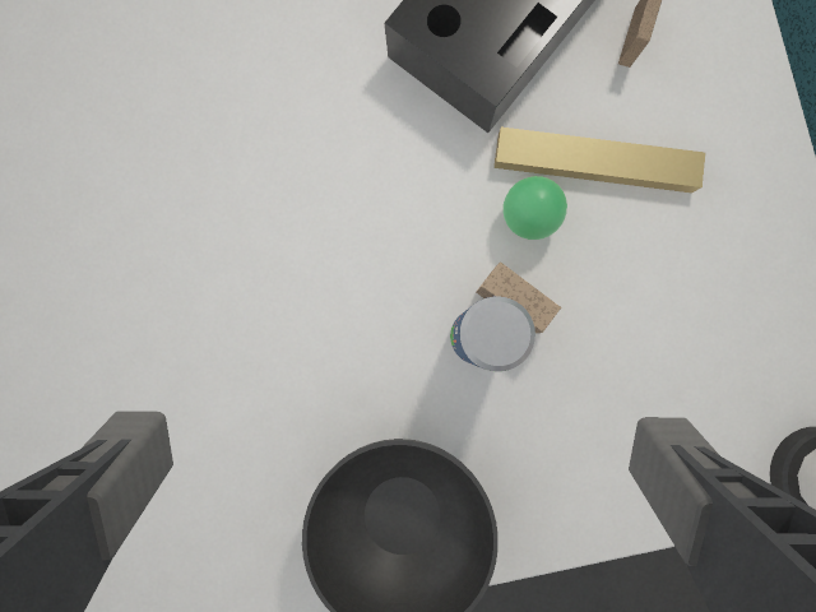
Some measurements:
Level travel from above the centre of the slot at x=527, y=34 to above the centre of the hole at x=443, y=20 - 74 millimeters
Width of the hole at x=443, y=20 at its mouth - 30 millimeters
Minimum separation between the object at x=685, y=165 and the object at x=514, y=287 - 99 millimeters
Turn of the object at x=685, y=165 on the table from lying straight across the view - 8°
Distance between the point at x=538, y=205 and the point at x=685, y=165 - 156 millimeters
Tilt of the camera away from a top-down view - 4°
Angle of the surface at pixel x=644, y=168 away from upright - 90°
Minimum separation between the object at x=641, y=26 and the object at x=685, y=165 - 82 millimeters
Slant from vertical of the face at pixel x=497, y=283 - 90°
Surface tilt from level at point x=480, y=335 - 0°
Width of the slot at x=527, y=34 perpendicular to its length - 22 millimeters
